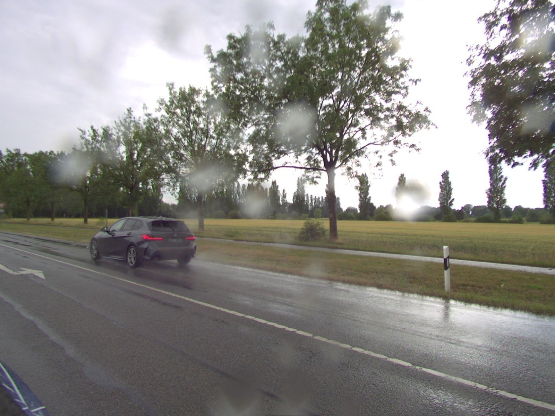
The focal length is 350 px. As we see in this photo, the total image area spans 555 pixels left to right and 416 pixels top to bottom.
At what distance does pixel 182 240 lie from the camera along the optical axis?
8.65 metres

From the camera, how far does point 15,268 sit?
31.2 ft

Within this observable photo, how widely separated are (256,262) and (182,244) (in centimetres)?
415

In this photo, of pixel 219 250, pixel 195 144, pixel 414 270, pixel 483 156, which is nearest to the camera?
pixel 219 250

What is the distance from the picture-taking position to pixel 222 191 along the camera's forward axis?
29.9 m

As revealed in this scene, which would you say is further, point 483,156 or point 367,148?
point 367,148

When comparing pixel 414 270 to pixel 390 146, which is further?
pixel 390 146

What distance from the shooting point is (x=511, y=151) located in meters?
11.5

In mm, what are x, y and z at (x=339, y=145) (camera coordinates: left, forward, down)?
(-2504, 13894, -2443)

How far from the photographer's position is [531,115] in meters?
10.7

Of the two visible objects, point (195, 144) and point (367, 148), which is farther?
point (195, 144)

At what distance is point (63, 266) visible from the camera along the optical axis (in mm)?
9913

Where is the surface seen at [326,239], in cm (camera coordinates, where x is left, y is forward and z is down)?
(-306, 2155, 191)

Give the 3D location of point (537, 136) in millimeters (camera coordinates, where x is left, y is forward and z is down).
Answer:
(-7805, 10233, -2088)

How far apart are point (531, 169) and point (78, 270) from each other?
17.6m

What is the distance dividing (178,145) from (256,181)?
841 cm

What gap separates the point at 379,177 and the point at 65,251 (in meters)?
17.4

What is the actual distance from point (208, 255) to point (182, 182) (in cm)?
2026

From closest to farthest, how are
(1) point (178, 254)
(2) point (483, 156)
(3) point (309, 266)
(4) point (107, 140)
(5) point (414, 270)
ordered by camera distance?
(1) point (178, 254)
(5) point (414, 270)
(3) point (309, 266)
(2) point (483, 156)
(4) point (107, 140)

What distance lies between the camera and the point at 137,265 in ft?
31.5

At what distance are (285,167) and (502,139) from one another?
12034 mm

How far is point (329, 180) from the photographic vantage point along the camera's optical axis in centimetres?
1990

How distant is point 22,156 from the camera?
220 feet
